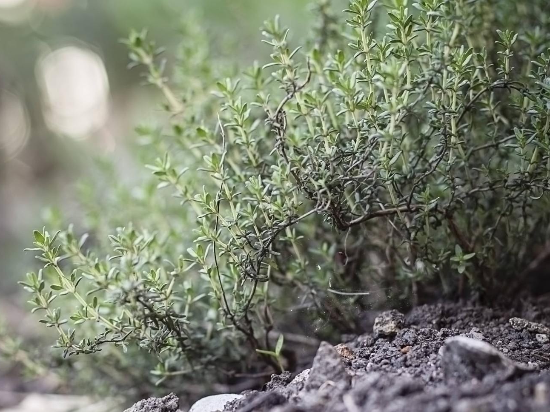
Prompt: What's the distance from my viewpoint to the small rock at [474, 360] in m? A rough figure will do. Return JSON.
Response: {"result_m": 0.32}

